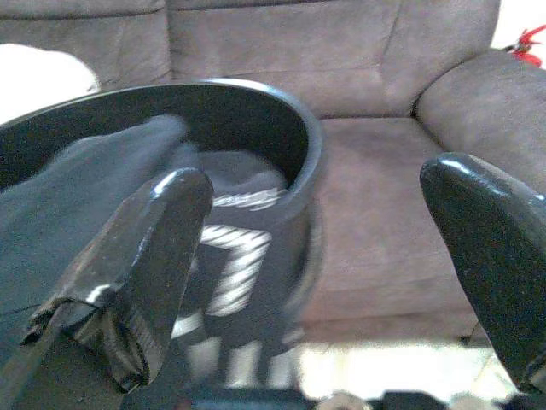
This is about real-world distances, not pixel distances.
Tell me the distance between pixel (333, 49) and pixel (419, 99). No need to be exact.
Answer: 27 centimeters
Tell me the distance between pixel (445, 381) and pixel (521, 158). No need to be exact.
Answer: 53 centimeters
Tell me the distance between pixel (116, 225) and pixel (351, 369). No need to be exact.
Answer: 88 centimeters
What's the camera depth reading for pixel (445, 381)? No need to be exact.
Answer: 79 centimeters
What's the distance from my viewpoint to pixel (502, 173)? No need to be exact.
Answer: 8 centimeters
